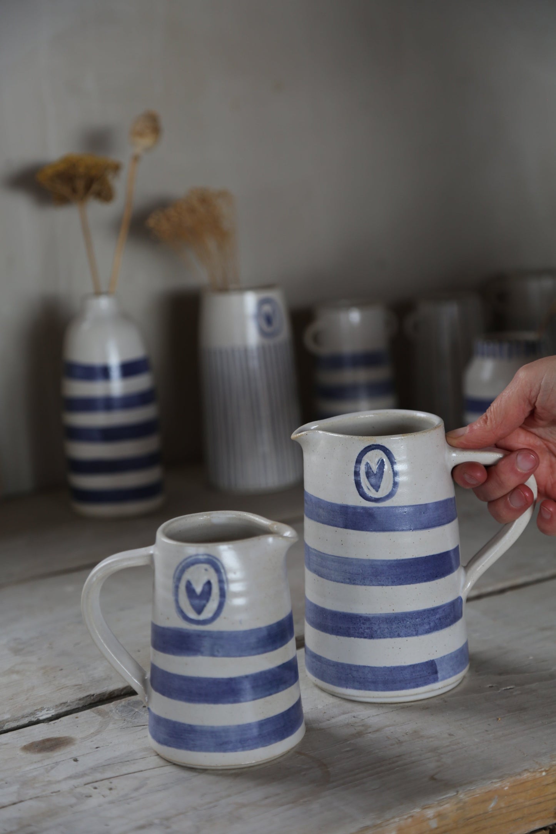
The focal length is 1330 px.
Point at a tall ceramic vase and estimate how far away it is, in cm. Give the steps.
Pixel: (110, 414)
Endpoints: (98, 295), (118, 515)
Apparent span = sqrt((118 - 98)^2 + (515 - 295)^2) = 221 px
Actual span: about 18.1 cm
Depth = focal length * actual span / apparent span = 1330 * 18.1 / 221 = 108.9 cm
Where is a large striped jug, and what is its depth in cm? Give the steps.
Pixel: (388, 554)
Endpoints: (385, 409), (390, 700)
Apparent span = sqrt((390 - 385)^2 + (700 - 409)^2) = 291 px
Actual span: about 15.0 cm
Depth = focal length * actual span / apparent span = 1330 * 15.0 / 291 = 68.6 cm
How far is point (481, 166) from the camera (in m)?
1.382
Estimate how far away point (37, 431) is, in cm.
118.8
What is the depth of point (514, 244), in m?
1.424
